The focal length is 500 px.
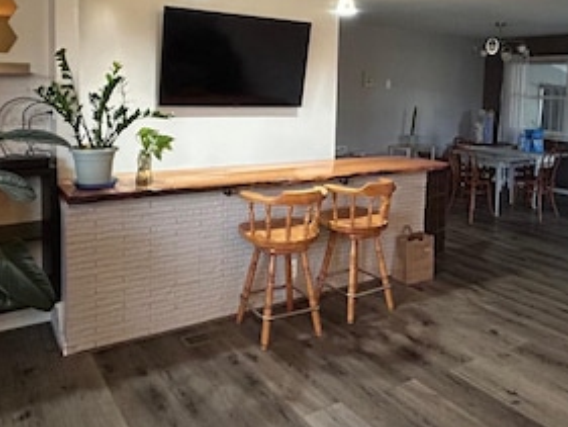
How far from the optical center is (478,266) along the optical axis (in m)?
4.45

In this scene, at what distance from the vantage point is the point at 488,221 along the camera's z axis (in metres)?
6.03

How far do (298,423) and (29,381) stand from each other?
4.45 ft

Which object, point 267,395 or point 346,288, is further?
point 346,288

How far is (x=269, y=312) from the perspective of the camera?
3.10m

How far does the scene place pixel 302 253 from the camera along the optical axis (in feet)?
10.2

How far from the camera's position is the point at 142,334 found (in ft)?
10.3

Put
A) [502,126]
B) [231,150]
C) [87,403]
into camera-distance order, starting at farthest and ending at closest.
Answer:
[502,126]
[231,150]
[87,403]

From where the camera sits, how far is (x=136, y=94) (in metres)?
3.87

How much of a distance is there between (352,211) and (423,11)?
10.9 feet

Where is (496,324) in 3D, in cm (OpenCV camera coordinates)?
(138, 68, 335)

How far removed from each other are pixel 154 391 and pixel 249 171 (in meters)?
1.58

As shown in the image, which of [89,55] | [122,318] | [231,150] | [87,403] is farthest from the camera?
[231,150]

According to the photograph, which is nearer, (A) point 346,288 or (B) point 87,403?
(B) point 87,403

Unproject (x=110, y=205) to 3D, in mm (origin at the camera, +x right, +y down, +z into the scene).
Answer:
(-945, -76, 2845)

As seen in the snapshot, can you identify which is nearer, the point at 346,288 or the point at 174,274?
the point at 174,274

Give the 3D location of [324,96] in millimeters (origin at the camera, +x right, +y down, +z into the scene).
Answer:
(404, -1175, 4771)

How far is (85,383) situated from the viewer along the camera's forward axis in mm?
2708

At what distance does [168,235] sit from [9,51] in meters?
1.45

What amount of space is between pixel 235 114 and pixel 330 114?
102 centimetres

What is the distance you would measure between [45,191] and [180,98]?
4.69ft

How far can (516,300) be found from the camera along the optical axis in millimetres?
3743

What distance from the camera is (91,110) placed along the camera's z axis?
3485 mm
